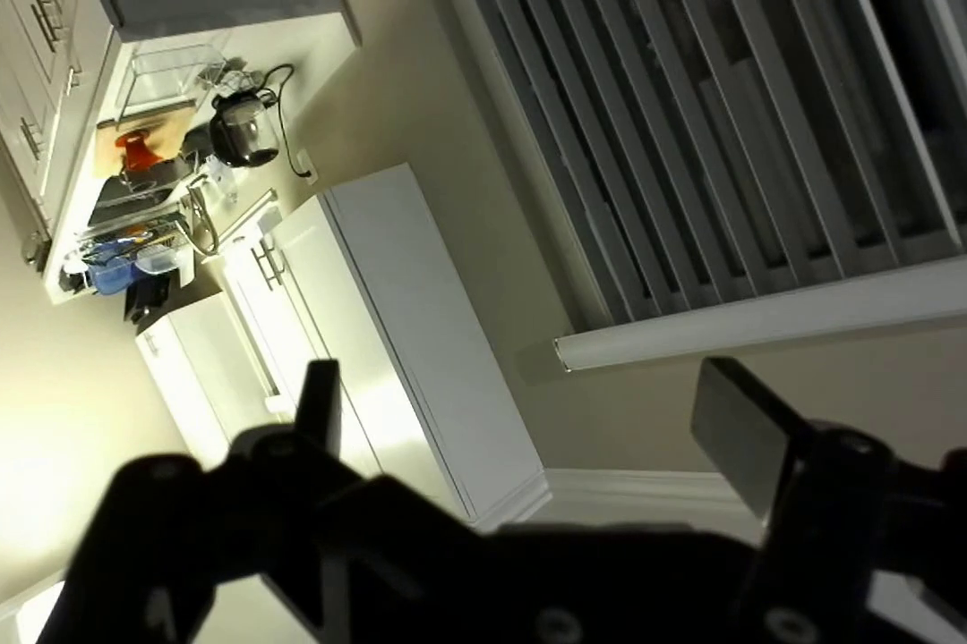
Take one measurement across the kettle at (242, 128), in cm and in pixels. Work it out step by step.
Actual size ≈ 23.3 cm
Edge pixels: (209, 130), (273, 127)
Apparent size = √((273 - 209)² + (130 - 127)²) = 64 px
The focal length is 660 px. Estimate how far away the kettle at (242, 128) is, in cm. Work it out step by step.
Distance from the camera = focal length · actual size / apparent size = 660 · 23.3 / 64 = 240.3 cm
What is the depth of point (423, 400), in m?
1.86
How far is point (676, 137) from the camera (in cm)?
134.2
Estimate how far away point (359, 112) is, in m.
2.12
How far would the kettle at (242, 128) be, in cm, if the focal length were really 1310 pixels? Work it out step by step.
Distance from the camera = focal length · actual size / apparent size = 1310 · 23.3 / 64 = 476.9 cm
